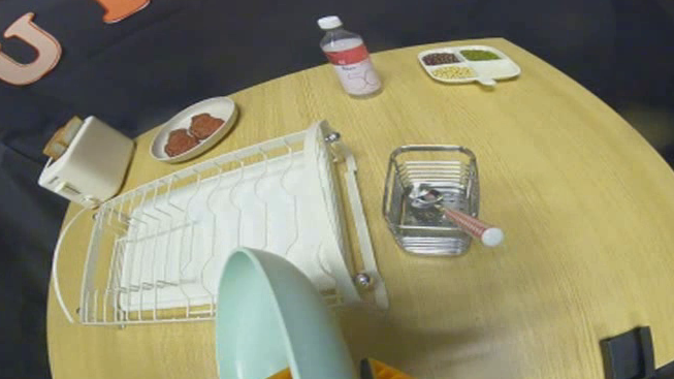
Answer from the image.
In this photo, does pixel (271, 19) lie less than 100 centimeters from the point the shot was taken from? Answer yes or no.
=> yes
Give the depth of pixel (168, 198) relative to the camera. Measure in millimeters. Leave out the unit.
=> 480
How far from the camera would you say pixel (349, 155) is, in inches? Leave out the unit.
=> 16.8
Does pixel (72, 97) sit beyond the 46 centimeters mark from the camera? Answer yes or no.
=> yes
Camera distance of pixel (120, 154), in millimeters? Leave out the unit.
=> 600
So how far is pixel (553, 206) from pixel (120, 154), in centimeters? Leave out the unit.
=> 74.5
